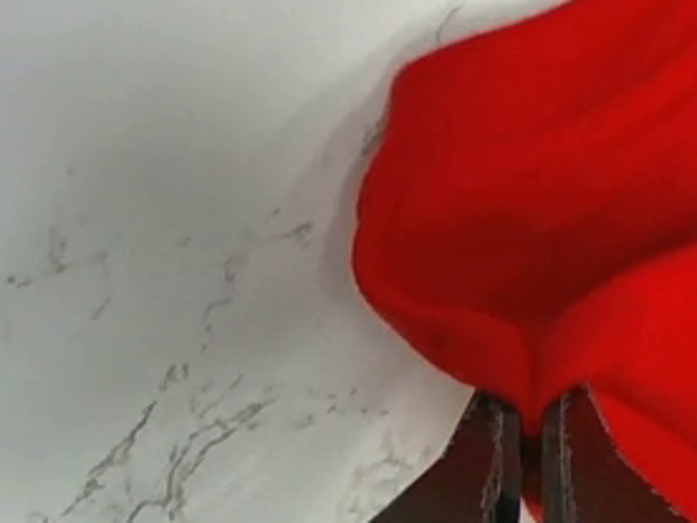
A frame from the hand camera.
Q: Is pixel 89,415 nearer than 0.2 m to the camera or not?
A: Yes
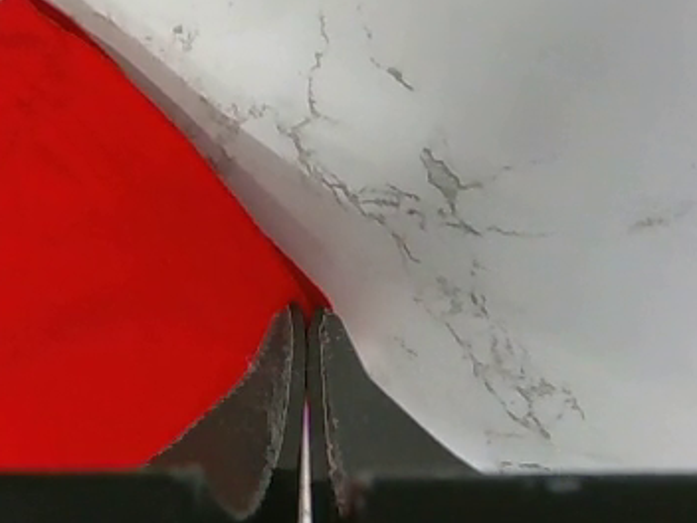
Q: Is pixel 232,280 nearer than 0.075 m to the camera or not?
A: No
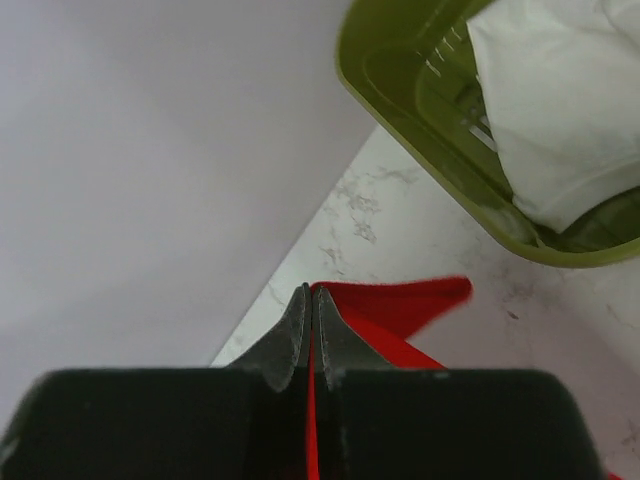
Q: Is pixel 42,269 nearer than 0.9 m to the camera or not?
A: Yes
